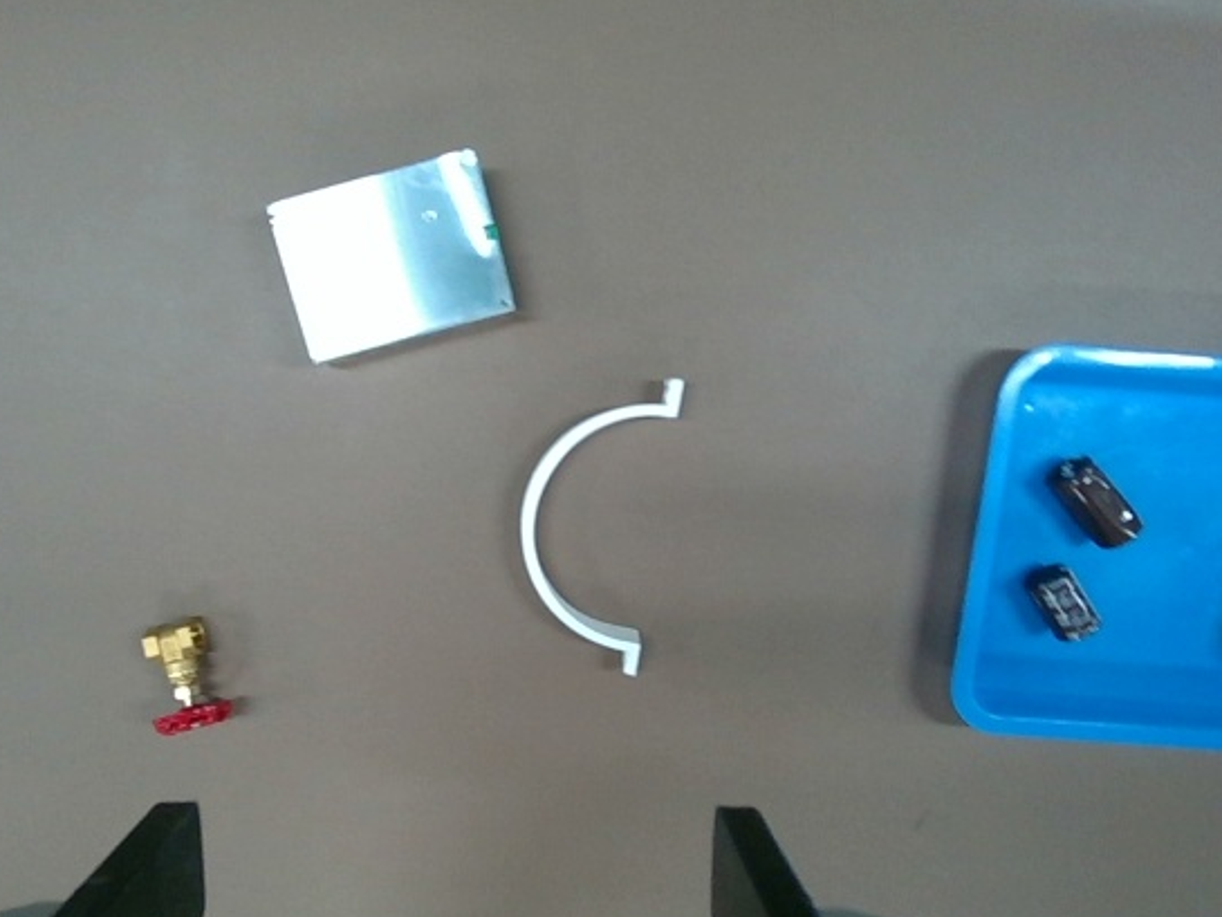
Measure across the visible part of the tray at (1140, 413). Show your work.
True size ≈ 26.3 cm
Edges: (1085, 739), (1110, 350)
Apparent size = √((1110 − 1085)² + (739 − 350)²) = 390 px
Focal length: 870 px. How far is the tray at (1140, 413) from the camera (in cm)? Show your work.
Distance = focal length × true size ÷ apparent size = 870 × 26.3 ÷ 390 = 58.7 cm
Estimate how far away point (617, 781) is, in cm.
62.5
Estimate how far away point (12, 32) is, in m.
0.541
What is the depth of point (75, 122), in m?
0.550
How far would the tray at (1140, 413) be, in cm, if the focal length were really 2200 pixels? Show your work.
Distance = focal length × true size ÷ apparent size = 2200 × 26.3 ÷ 390 = 148.4 cm
